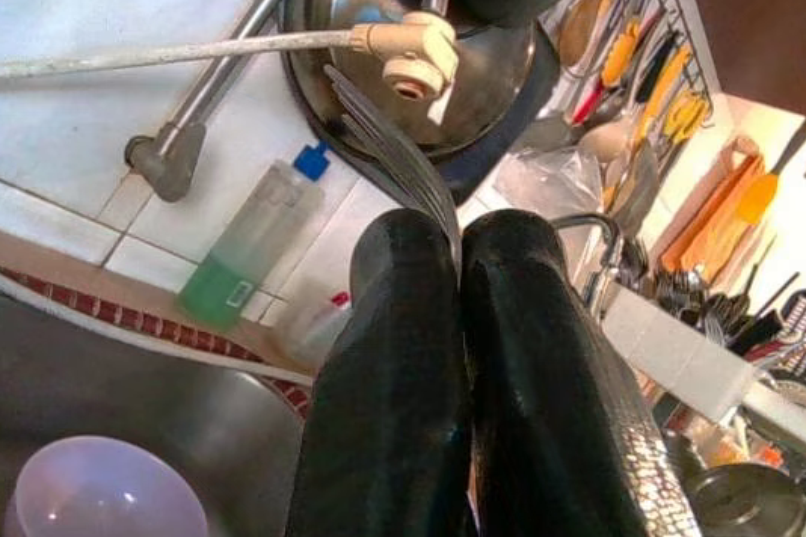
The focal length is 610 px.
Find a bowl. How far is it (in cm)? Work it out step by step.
Location: (95, 504)
Opposite edges: (9, 504), (199, 504)
Span in pixels = 199 - 9 = 190 px
Real span ≈ 14.2 cm
Depth = focal length * real span / span in pixels = 610 * 14.2 / 190 = 45.6 cm
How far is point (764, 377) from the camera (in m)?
0.83
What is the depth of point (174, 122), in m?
0.50
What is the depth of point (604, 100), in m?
0.80
